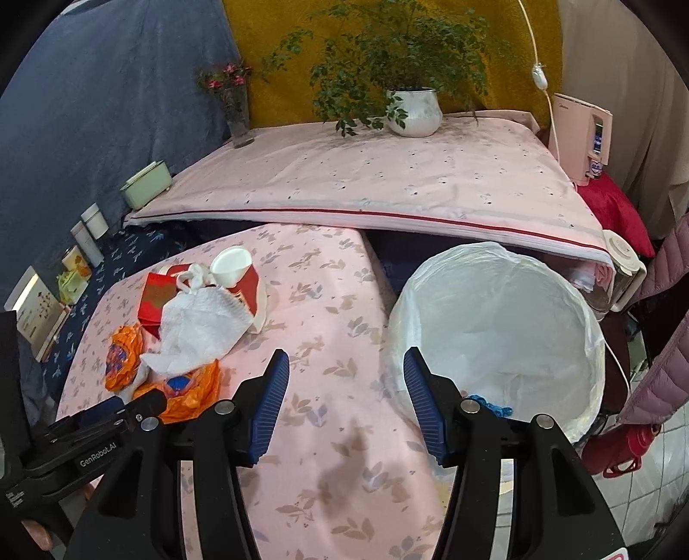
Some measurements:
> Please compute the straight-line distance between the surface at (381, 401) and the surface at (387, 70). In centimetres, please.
around 79.4 centimeters
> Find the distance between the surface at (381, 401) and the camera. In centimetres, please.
around 22.5 centimeters
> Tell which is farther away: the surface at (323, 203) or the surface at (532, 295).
the surface at (323, 203)
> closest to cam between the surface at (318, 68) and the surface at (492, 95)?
the surface at (318, 68)
